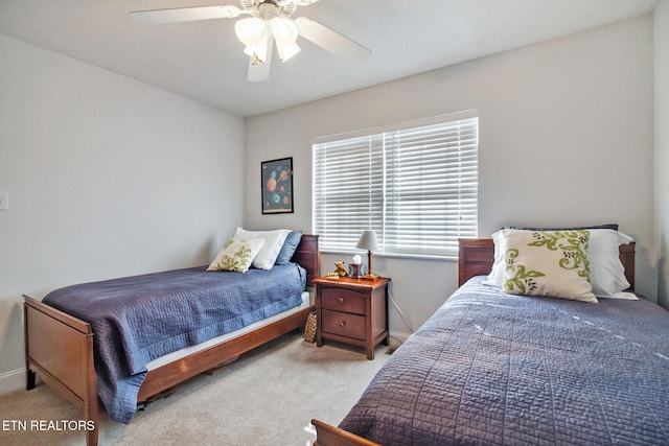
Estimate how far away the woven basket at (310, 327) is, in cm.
290.4
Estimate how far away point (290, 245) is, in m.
3.199
